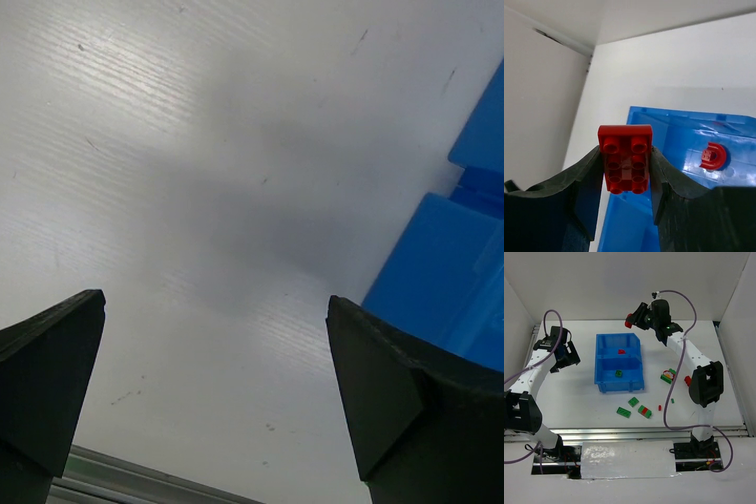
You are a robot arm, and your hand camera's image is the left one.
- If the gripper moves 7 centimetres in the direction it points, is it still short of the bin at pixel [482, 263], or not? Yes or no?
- no
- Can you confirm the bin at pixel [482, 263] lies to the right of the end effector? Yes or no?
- yes
